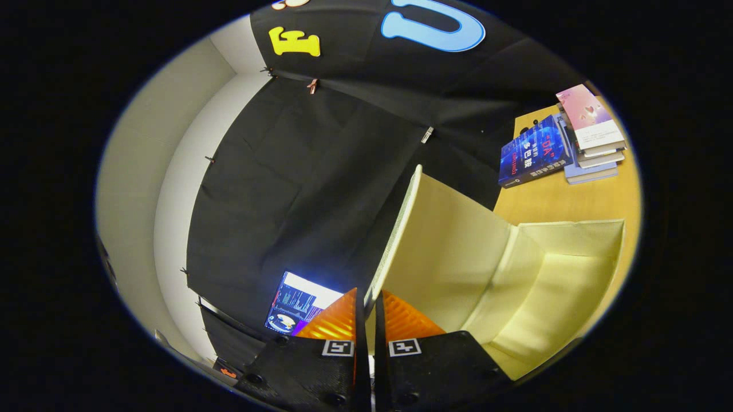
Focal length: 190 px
[INFO] the lit screen at 300,303 to the spot at 316,273 dist: 21.1 cm.
[INFO] the lit screen at 300,303 depth from viewpoint: 79.1 cm.
[INFO] measured depth of the spot at 284,192: 92.8 cm.
[INFO] camera range to the spot at 355,174: 91.6 cm.
